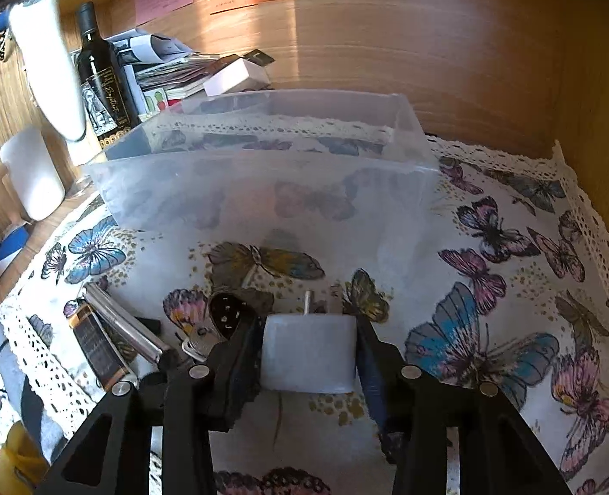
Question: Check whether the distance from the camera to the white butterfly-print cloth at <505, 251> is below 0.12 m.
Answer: Nope

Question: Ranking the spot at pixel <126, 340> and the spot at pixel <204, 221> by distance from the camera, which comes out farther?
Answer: The spot at pixel <204, 221>, it's more distant.

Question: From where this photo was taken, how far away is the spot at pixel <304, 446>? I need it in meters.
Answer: It's about 0.093 m away.

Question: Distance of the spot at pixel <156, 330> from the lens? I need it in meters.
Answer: That's 0.137 m.

